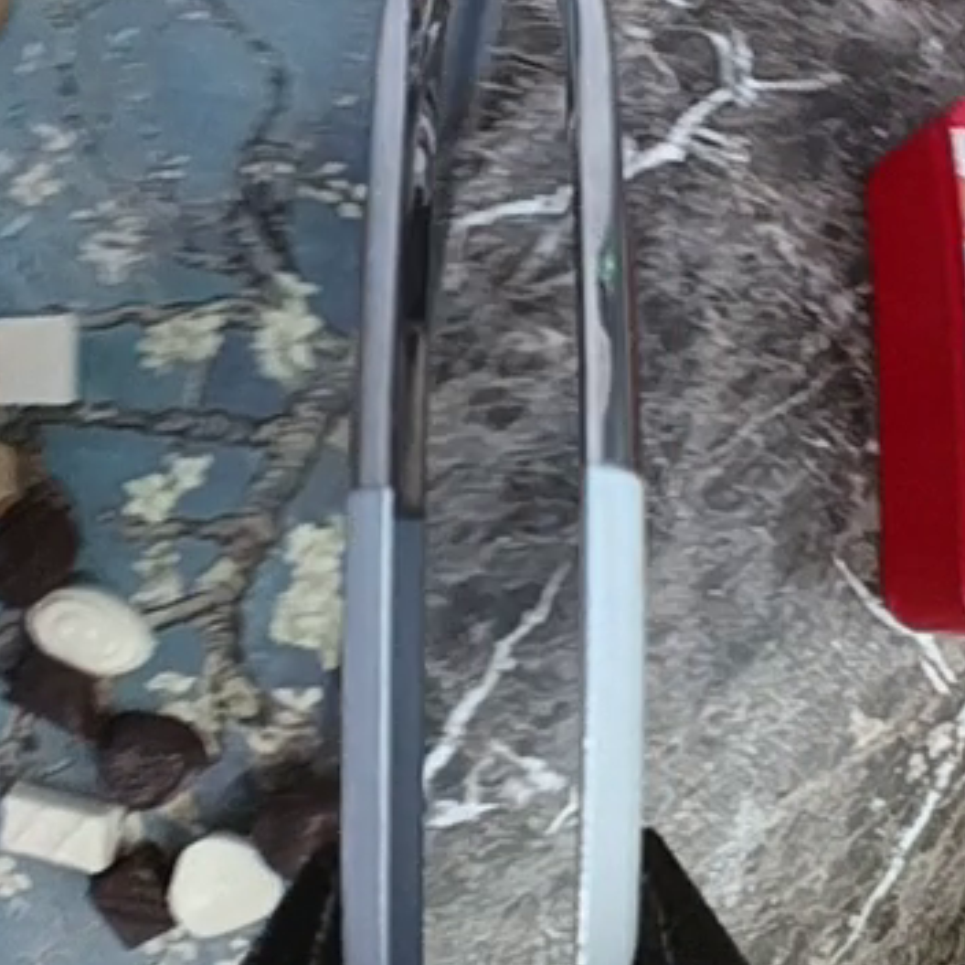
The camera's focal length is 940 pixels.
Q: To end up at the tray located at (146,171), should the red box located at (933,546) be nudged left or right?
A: left
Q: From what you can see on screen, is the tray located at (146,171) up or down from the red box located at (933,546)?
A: up
